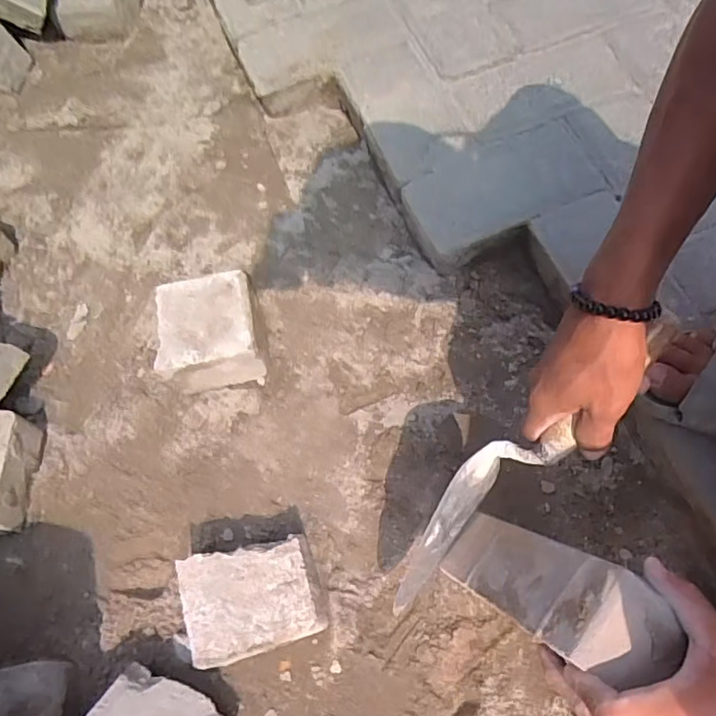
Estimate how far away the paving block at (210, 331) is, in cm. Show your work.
Endpoints: (213, 273), (213, 391)
True size ≈ 12.8 cm
Apparent size = 391 - 273 = 118 px
Focal length ≈ 570 px
Depth = focal length · true size / apparent size = 570 · 12.8 / 118 = 61.8 cm
